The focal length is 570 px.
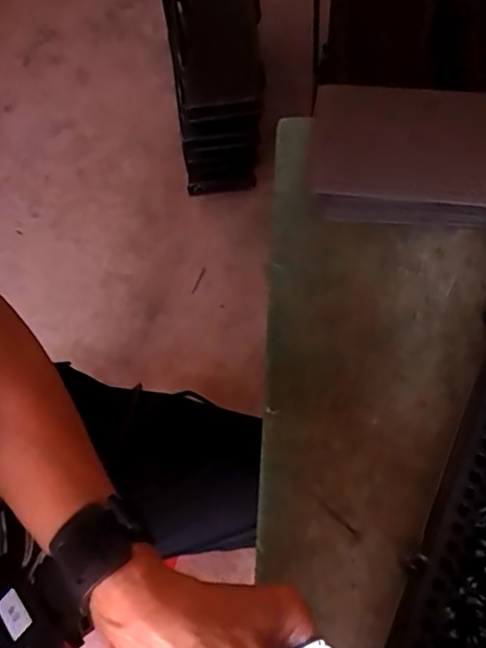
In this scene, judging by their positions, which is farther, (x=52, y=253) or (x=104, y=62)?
(x=104, y=62)

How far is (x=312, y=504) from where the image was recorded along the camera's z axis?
0.427 metres

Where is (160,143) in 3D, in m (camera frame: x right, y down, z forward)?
(-0.200, -0.437, 1.373)

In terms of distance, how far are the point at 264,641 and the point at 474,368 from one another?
290 mm

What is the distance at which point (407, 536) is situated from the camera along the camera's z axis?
1.376 ft

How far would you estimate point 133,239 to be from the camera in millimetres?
1249

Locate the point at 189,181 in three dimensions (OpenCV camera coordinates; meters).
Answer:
(-0.118, -0.311, 1.233)

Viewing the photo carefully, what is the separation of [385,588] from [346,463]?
0.294 ft

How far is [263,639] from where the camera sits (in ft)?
0.902

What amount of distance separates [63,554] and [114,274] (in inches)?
37.97

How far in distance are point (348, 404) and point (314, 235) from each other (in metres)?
0.165

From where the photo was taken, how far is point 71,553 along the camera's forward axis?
0.287 metres

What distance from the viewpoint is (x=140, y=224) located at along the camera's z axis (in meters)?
1.256

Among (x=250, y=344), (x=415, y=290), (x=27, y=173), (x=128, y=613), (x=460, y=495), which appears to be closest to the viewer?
(x=128, y=613)

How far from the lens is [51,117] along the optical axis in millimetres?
1401

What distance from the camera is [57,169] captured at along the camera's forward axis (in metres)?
1.326

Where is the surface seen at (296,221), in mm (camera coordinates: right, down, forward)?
(50, -97, 545)

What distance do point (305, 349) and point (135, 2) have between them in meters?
1.355

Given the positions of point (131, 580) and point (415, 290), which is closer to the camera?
point (131, 580)

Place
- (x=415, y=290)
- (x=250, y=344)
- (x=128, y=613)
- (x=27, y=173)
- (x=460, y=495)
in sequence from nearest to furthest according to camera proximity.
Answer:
(x=128, y=613), (x=460, y=495), (x=415, y=290), (x=250, y=344), (x=27, y=173)

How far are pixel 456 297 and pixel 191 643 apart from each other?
374mm

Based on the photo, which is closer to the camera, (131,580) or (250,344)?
(131,580)

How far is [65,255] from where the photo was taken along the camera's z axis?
1232 millimetres
